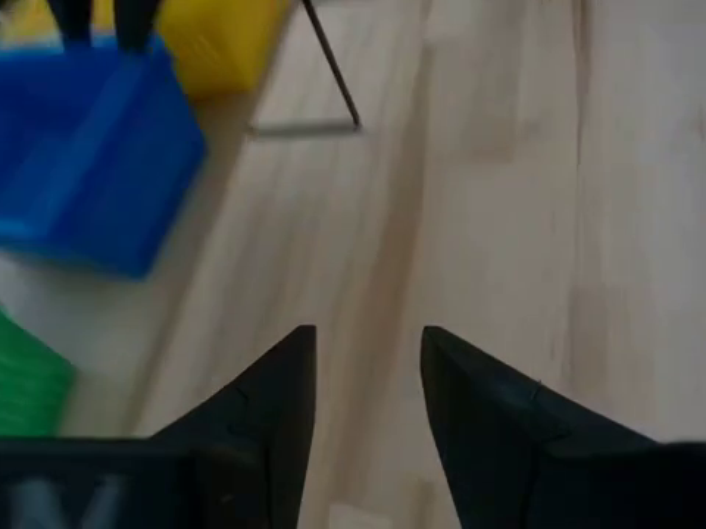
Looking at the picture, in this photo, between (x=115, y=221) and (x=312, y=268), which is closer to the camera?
(x=115, y=221)

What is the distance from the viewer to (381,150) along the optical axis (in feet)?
1.42

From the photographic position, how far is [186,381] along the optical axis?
0.38 meters

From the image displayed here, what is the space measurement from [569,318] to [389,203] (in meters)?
0.17

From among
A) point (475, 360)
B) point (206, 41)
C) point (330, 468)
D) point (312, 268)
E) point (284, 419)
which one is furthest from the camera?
point (312, 268)

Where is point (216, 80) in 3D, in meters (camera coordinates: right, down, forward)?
(-0.082, -0.111, 0.283)

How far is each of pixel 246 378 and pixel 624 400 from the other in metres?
0.28

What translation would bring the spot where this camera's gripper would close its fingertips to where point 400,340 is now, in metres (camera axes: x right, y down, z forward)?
(0.029, 0.034, 0.235)

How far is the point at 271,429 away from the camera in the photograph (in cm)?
6.1

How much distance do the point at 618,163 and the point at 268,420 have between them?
372mm

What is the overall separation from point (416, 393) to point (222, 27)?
25.5 cm

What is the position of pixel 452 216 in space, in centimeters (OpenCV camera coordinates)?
(7.8, -3.8, 37.9)

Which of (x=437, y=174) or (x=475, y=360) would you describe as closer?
(x=475, y=360)

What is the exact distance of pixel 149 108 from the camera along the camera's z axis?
0.22 meters

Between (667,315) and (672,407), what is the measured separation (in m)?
0.06

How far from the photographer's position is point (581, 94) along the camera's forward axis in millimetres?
395

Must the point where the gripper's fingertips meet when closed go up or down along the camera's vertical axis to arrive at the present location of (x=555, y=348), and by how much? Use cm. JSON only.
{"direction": "down", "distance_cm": 3.4}

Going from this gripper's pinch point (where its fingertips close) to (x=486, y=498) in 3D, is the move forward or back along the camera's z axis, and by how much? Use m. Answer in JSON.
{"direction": "back", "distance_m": 0.034}

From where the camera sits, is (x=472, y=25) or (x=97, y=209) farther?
(x=472, y=25)

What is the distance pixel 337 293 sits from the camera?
1.240 ft

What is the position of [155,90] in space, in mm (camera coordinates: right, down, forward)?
(-94, -83, 222)

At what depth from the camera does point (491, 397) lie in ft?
0.24

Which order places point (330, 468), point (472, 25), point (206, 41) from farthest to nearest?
point (472, 25) > point (330, 468) > point (206, 41)

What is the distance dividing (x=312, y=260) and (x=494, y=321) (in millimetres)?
154

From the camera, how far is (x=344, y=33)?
0.53 metres

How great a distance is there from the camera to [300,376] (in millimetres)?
79

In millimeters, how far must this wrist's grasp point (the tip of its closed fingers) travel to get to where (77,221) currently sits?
156
